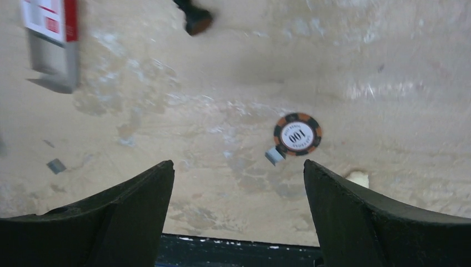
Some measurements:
Measured across, the orange-black poker chip at pixel <298, 132> comes to 4.0 cm.
